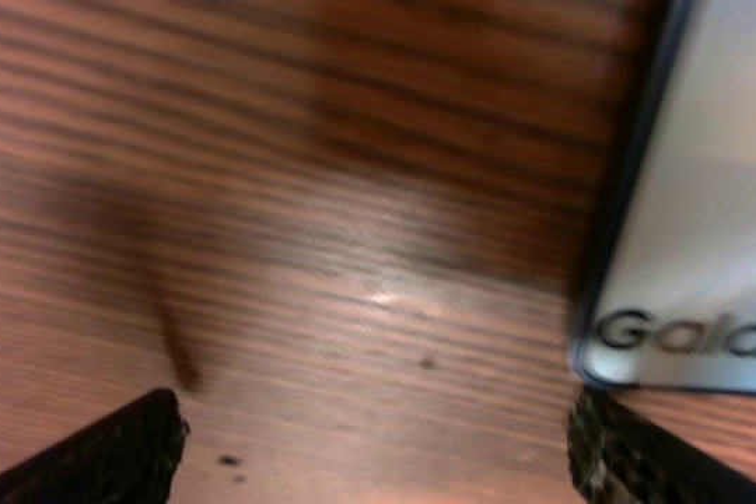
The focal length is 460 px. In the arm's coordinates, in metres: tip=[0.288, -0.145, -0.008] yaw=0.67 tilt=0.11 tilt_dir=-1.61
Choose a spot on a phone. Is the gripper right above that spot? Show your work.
Phone: at (704, 300)
Spot straight below the gripper: (379, 404)
Error right in the image ≈ 0.049 m
Error up in the image ≈ 0.038 m
Image right, in the arm's axes = (cos(yaw), sin(yaw)) = (cos(0.67), sin(0.67)) = (0.784, 0.621)
Image up, in the arm's axes = (-sin(yaw), cos(yaw)) = (-0.621, 0.784)
Move = error right × image right + error up × image up = 0.049 × (0.784, 0.621) + 0.038 × (-0.621, 0.784) = (0.015, 0.060) m
Goal = tip + move = (0.288, -0.145) + (0.015, 0.060) = (0.303, -0.085) m
Length of the move = √(0.015² + 0.060²) = 0.062 m
Lined up (within 0.02 m)? 0.062 ≥ 0.02, so no
